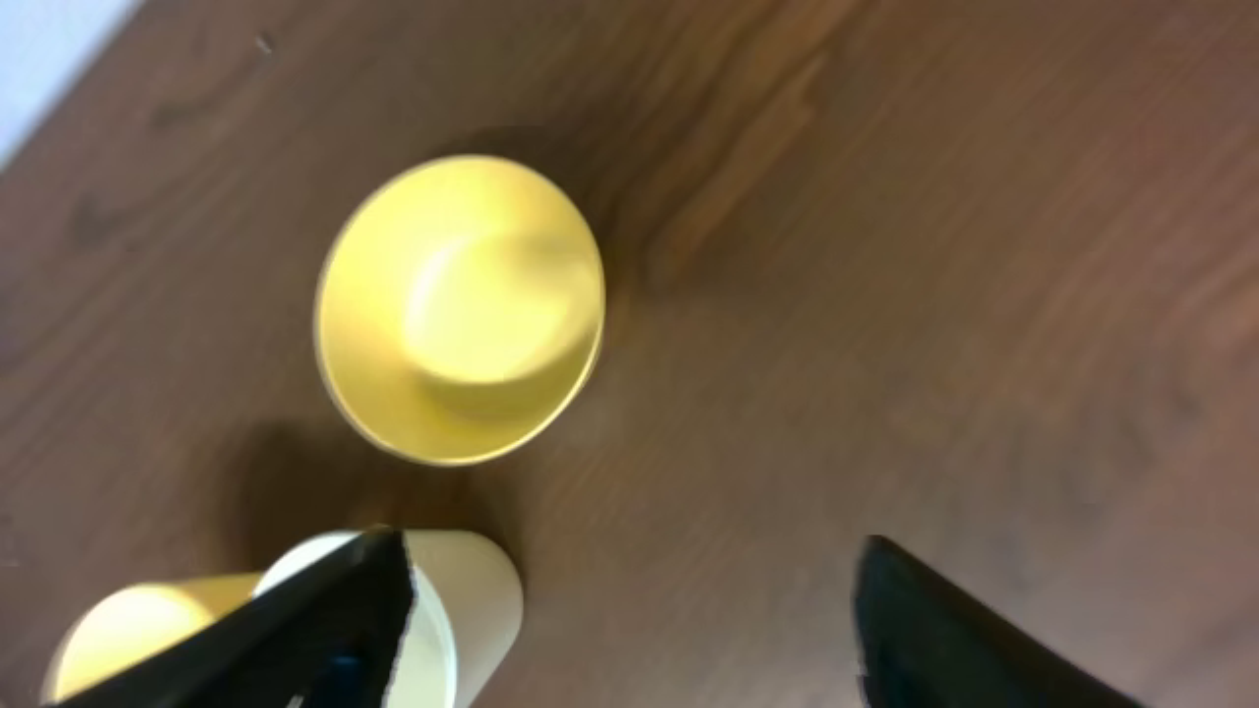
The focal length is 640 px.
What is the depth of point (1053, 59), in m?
0.251
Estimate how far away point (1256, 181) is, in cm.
22.9
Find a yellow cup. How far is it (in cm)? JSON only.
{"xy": [461, 284], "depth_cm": 29.5}
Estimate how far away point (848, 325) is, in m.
0.255
